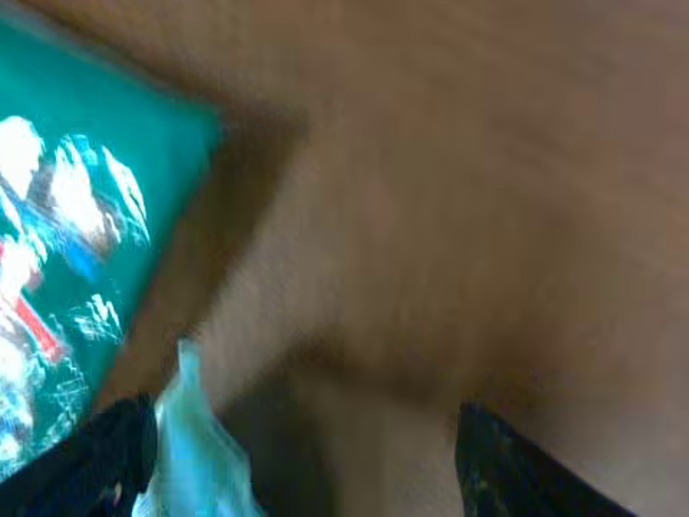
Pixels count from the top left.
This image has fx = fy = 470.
1. Say the depth of the spot at pixel (x=457, y=290).
The range from the camera to the spot at pixel (x=457, y=290) is 0.106 m.
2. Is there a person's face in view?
No, there isn't.
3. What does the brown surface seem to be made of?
It seems to be made of wood.
4. is the spot near (x=204, y=460) behind the spot at pixel (x=246, y=170) depth-wise
no
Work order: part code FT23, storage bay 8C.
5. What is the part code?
The part code is FT23.
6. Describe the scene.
A blurry close-up shows a brown, wood-like surface with dark shadows across it. A shiny green item with white, blue and red areas is at the left, and a pale teal, plastic-looking item is at the bottom beside a dark gripper finger. Another dark finger is at the lower right.
7. Please report the distance between the lens and the spot at pixel (x=625, y=55).
Looking through the camera, the spot at pixel (x=625, y=55) is about 0.099 m away.
